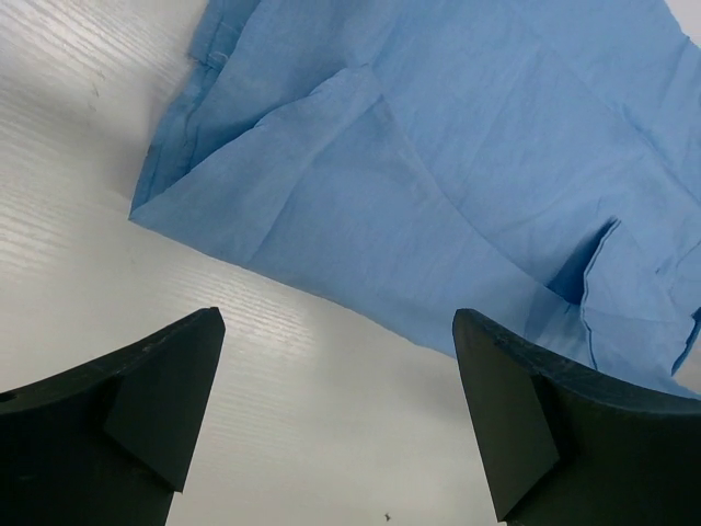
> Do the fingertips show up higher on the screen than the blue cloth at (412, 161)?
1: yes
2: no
2
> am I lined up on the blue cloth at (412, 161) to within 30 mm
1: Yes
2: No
2
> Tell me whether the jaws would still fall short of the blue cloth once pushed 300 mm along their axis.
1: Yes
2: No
2
